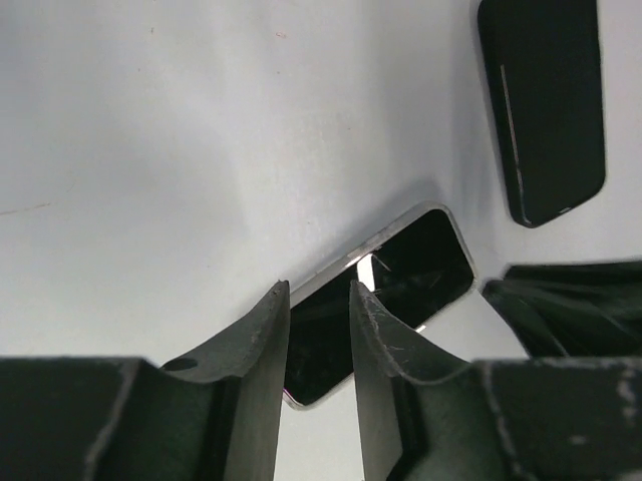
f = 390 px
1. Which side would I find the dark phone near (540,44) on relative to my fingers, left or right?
right
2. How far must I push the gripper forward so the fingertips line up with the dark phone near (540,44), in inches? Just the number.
6.0
